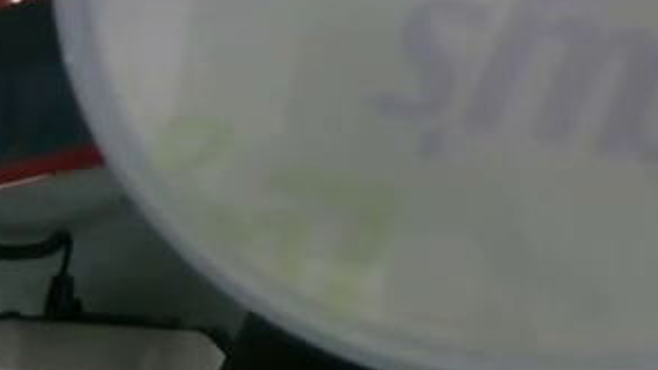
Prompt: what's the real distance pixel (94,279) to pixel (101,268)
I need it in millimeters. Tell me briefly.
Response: Roughly 18 millimeters in a straight line.

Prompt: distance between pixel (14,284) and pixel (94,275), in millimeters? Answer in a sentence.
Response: It comes to 106 millimeters.

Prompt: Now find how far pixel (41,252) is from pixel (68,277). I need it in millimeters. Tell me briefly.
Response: Around 51 millimeters.

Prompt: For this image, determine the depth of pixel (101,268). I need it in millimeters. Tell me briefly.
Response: About 1126 millimeters from the camera.

